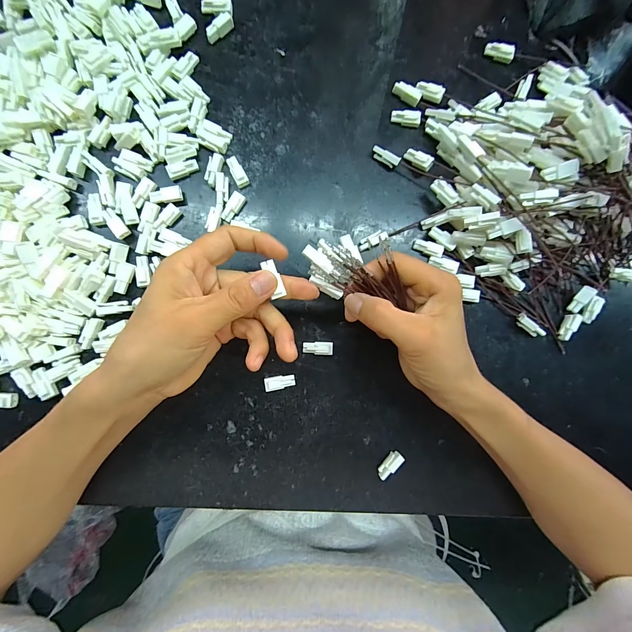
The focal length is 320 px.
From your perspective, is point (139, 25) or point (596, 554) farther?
point (139, 25)

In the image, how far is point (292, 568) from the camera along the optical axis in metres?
0.241

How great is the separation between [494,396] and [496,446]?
44mm

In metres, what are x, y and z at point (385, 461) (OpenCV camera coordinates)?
(0.059, 0.123, 0.269)

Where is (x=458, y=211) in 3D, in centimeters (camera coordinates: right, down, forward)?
(11.7, -8.6, 26.1)

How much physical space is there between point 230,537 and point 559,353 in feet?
1.131

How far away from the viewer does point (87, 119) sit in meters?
0.250

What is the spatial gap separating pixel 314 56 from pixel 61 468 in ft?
1.213

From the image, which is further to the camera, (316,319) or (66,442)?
(316,319)

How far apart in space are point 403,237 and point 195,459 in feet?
0.850

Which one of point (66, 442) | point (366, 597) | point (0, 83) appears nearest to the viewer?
point (66, 442)

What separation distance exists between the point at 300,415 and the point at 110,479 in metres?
0.160

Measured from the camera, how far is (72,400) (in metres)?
0.188

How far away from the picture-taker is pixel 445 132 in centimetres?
26.6

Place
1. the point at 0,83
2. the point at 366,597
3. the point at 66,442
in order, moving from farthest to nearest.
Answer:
1. the point at 0,83
2. the point at 366,597
3. the point at 66,442

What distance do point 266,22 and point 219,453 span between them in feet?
1.222

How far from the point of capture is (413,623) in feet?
0.663

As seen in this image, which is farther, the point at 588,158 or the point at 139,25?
the point at 139,25

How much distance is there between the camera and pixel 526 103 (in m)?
0.264

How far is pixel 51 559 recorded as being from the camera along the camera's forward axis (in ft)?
2.824

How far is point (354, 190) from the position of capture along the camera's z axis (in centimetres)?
27.9

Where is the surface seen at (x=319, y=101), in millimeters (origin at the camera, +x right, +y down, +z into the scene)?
(3, -188, 279)

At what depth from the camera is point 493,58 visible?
29.2 centimetres
